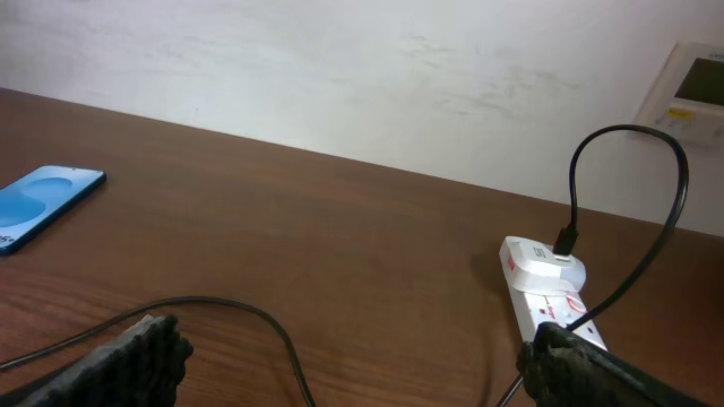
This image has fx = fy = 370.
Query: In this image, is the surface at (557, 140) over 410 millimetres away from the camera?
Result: yes
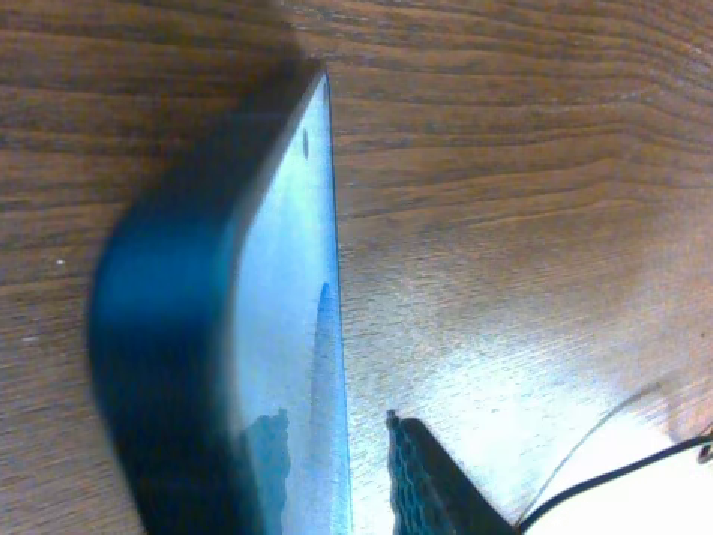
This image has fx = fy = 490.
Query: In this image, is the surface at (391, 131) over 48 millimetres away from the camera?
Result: yes
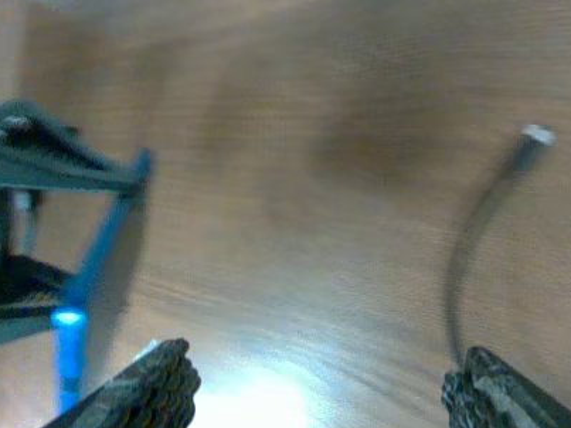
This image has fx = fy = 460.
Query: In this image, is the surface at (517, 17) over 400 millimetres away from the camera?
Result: no
